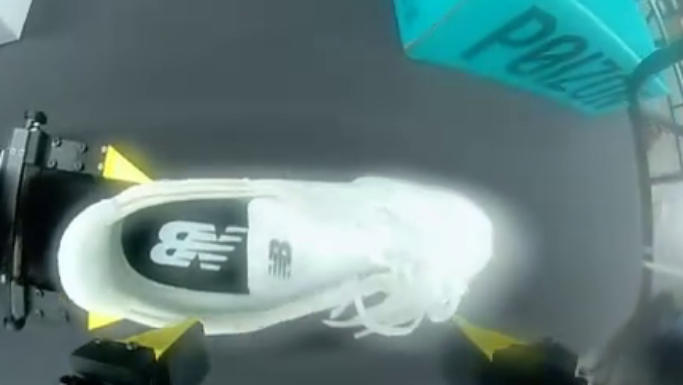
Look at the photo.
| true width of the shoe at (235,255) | 0.077 meters |
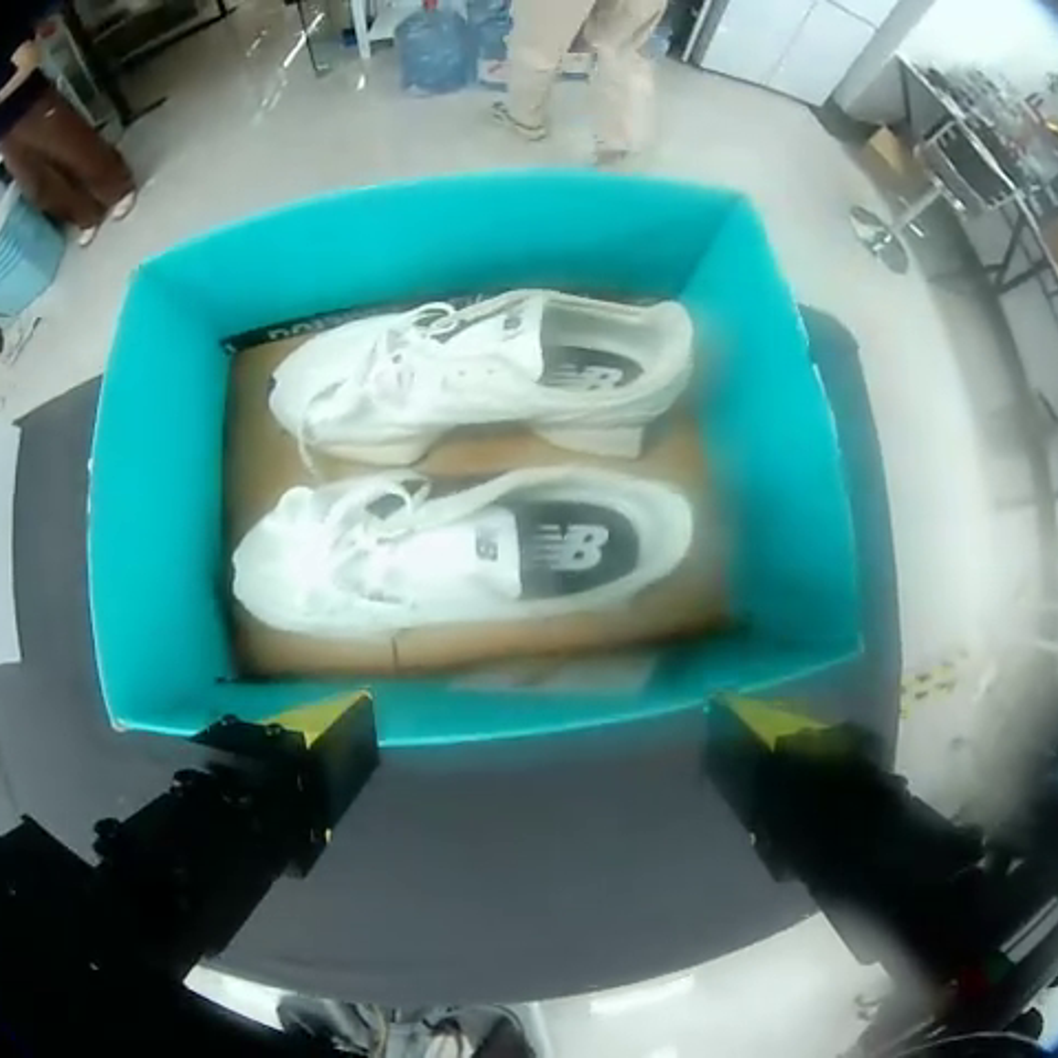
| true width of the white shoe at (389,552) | 0.069 meters |
